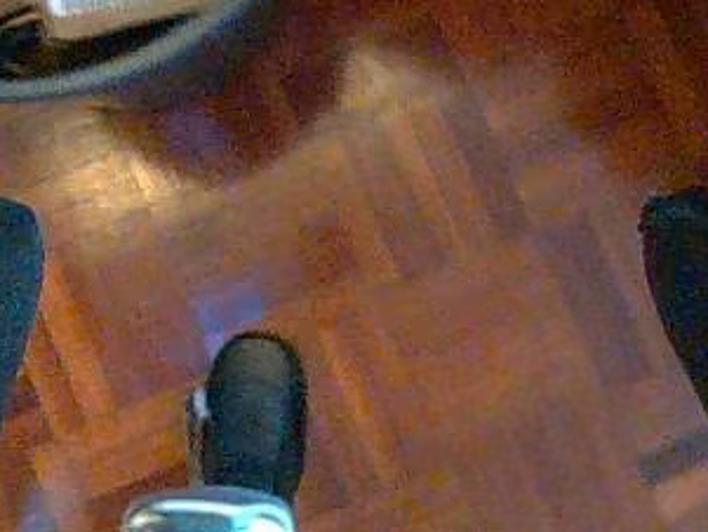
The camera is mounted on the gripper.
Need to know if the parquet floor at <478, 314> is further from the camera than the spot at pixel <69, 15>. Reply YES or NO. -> YES
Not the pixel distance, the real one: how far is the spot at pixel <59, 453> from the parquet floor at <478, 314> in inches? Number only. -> 12.7
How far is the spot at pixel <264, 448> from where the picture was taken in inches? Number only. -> 23.8
